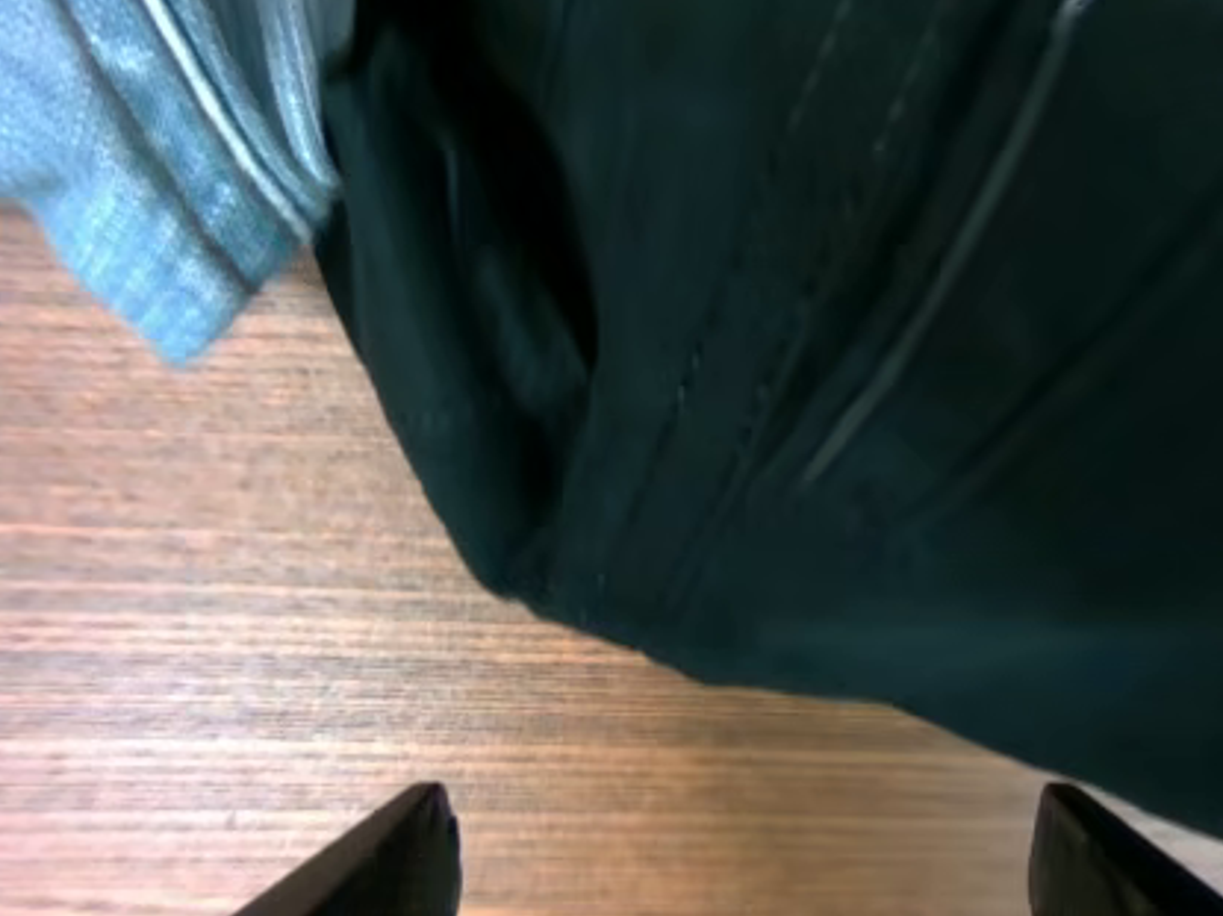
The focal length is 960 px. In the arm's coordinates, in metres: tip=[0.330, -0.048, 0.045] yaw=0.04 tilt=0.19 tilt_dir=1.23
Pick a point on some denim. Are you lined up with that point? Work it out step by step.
Denim: pixel (86, 92)
Where the gripper would land: (724, 622)
Gap right in the picture ≈ -0.054 m
Gap up in the picture ≈ 0.068 m
Picture right, in the arm's axes = (cos(yaw), sin(yaw)) = (cos(0.04), sin(0.04)) = (0.999, 0.040)
Picture up, in the arm's axes = (-sin(yaw), cos(yaw)) = (-0.040, 0.999)
Move = gap right × picture right + gap up × picture up = -0.054 × (0.999, 0.040) + 0.068 × (-0.040, 0.999) = (-0.057, 0.066) m
New position = tip + move = (0.330, -0.048) + (-0.057, 0.066) = (0.273, 0.018) m
Distance to move = √((-0.057)² + 0.066²) = 0.087 m
Lined up (within 0.02 m)? 0.087 ≥ 0.02, so no
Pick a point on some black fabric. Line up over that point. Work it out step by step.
Black fabric: pixel (1029, 375)
Where the gripper would land: (724, 622)
Gap right in the picture ≈ 0.045 m
Gap up in the picture ≈ 0.037 m
Picture right, in the arm's axes = (cos(yaw), sin(yaw)) = (cos(0.04), sin(0.04)) = (0.999, 0.040)
Picture up, in the arm's axes = (-sin(yaw), cos(yaw)) = (-0.040, 0.999)
Move = gap right × picture right + gap up × picture up = 0.045 × (0.999, 0.040) + 0.037 × (-0.040, 0.999) = (0.043, 0.039) m
New position = tip + move = (0.330, -0.048) + (0.043, 0.039) = (0.373, -0.009) m
Distance to move = √(0.043² + 0.039²) = 0.058 m
Lined up before moving (within 0.02 m)? 0.058 ≥ 0.02, so no
